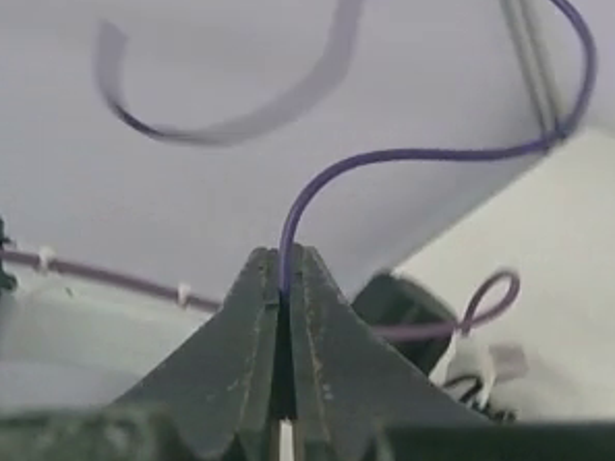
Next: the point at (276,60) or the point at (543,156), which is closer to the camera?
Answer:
point at (276,60)
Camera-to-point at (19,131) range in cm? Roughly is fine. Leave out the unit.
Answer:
79
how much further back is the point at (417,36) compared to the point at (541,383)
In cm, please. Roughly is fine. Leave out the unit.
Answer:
19
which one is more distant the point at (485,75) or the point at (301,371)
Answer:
point at (485,75)
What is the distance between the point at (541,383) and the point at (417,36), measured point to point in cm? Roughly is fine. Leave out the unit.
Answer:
43
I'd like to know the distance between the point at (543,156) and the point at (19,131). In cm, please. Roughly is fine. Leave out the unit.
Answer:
67
